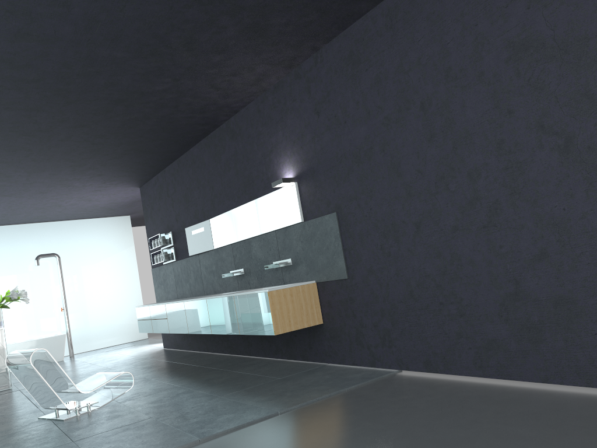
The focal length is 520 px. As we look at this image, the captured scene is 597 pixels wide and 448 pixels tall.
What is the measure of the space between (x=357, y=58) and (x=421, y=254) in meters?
2.24

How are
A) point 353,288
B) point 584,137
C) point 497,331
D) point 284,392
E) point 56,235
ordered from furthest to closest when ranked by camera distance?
point 56,235, point 353,288, point 284,392, point 497,331, point 584,137

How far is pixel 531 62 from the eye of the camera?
13.2 feet

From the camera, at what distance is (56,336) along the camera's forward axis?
13124mm

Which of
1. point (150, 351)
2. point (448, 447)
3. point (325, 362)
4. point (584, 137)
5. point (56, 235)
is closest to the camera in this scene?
point (448, 447)

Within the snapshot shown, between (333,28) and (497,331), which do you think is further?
(333,28)

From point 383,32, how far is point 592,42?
214cm

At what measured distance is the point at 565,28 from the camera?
12.4ft

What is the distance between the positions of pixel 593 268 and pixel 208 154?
6.55 metres

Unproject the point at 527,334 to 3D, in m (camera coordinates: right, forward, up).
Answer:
(1.90, 4.29, -0.82)

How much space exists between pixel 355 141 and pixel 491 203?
186 centimetres

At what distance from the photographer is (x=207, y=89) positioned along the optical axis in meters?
6.79

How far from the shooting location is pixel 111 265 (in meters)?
15.3

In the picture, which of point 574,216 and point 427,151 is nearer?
point 574,216

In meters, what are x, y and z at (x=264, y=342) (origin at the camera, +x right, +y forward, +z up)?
(-0.53, 7.98, -1.66)

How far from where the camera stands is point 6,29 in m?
4.59

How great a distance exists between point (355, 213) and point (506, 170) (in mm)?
1974

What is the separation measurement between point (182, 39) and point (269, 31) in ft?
3.01

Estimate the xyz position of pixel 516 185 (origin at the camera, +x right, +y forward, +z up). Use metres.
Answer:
(1.78, 4.23, 0.41)

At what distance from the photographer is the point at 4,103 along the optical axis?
615 centimetres

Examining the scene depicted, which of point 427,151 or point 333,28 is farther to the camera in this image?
point 333,28

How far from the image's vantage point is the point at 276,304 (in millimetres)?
6293

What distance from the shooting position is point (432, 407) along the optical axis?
416 cm
